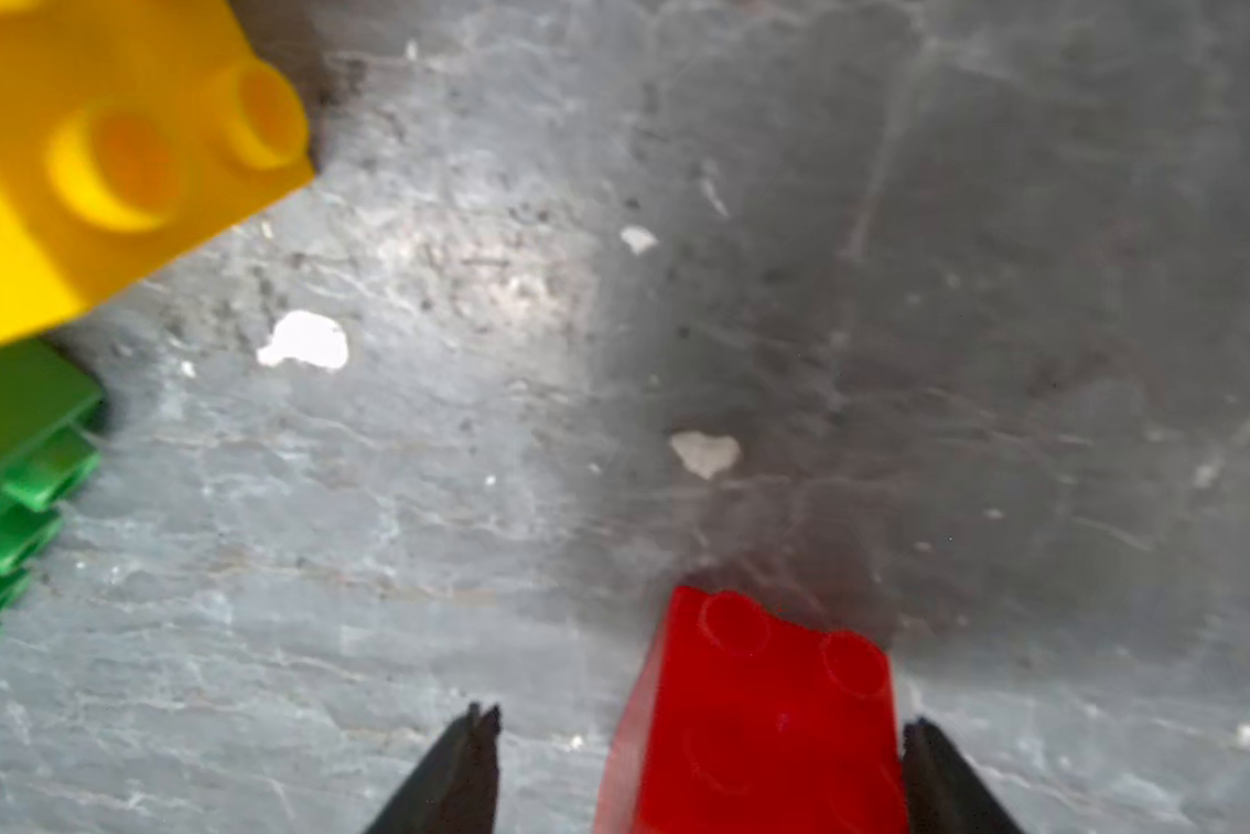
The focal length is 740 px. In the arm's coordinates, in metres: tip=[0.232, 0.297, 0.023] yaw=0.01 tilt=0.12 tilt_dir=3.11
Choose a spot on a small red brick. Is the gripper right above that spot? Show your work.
Small red brick: at (749, 768)
Going straight down, the gripper lands at: (709, 756)
Offset right in the image ~ 0.005 m
Offset up in the image ~ 0.008 m
Image right, in the arm's axes = (cos(yaw), sin(yaw)) = (cos(0.01), sin(0.01)) = (1.000, 0.010)
Image up, in the arm's axes = (-sin(yaw), cos(yaw)) = (-0.010, 1.000)
Move = offset right * image right + offset up * image up = 0.005 * (1.000, 0.010) + 0.008 * (-0.010, 1.000) = (0.005, 0.008) m
Goal = tip + move = (0.232, 0.297) + (0.005, 0.008) = (0.237, 0.305) m
Distance to move = sqrt(0.005**2 + 0.008**2) = 0.009 m
Lined up (within 0.02 m)? 0.009 < 0.02, so yes
